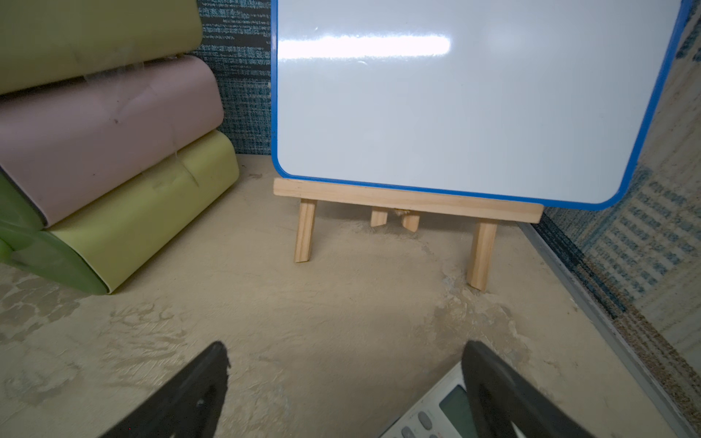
What's the range from the camera to the surface at (226,226)?
Answer: Close to 30 centimetres.
What's the range from the camera to the surface at (152,376)?
Answer: Close to 18 centimetres.
What's the range from the camera to the surface at (586,403)?
Answer: Close to 18 centimetres.
What's the range from the camera to the surface at (188,279)?
Answer: Close to 24 centimetres.
What's the range from the camera to the surface at (86,270)?
Answer: Close to 20 centimetres.
